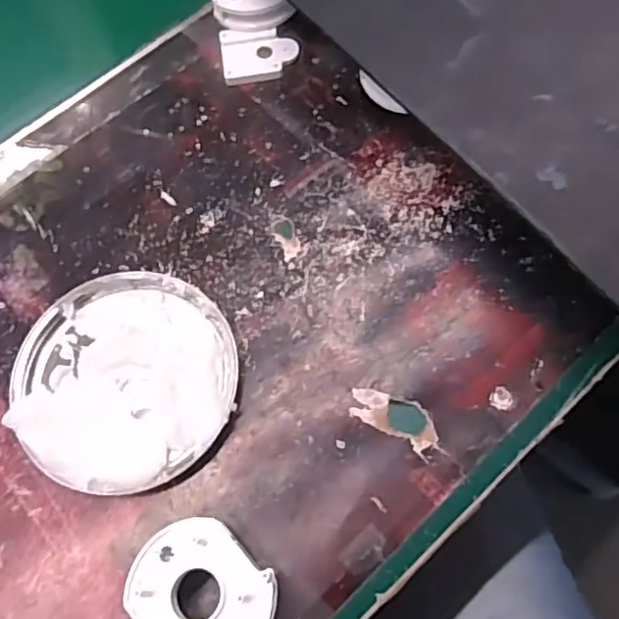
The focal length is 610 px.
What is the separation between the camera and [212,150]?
0.42 m

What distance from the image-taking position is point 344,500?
0.33m

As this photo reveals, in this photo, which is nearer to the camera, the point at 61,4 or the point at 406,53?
the point at 406,53

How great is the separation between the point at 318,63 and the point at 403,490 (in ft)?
1.00

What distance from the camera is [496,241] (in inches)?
15.03

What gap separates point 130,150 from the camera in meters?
0.42

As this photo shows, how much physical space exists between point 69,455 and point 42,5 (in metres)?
0.69

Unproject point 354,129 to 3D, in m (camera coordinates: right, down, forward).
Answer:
(0.032, -0.125, 0.421)

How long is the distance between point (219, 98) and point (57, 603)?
0.34 m

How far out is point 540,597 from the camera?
482 millimetres

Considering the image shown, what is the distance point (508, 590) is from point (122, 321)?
1.195 feet

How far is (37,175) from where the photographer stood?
0.42 meters

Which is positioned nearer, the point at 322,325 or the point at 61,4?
the point at 322,325

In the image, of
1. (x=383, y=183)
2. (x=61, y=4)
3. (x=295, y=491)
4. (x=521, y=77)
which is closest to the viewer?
(x=295, y=491)

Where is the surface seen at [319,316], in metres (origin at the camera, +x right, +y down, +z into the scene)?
(0.006, 0.004, 0.370)

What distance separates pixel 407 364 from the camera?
0.36 metres

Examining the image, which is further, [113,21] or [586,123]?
[113,21]

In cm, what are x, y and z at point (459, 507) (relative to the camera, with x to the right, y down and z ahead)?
(8.1, 10.7, 32.6)

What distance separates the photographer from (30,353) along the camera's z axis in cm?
36.5

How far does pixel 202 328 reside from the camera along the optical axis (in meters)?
0.37

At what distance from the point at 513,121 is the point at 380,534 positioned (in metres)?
0.24

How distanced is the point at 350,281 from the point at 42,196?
0.22 m

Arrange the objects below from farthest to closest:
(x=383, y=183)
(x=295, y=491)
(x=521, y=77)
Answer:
(x=383, y=183)
(x=521, y=77)
(x=295, y=491)
